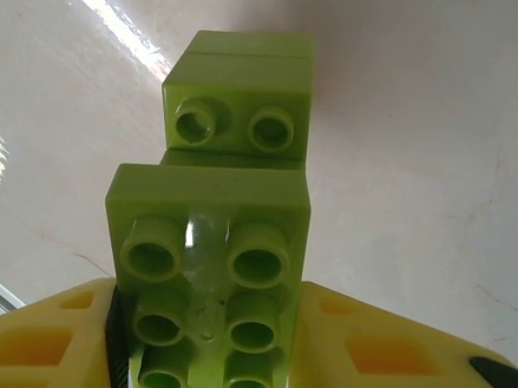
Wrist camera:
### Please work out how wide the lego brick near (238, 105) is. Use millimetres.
30

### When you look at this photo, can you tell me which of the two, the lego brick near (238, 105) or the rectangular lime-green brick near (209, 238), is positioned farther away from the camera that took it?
lego brick

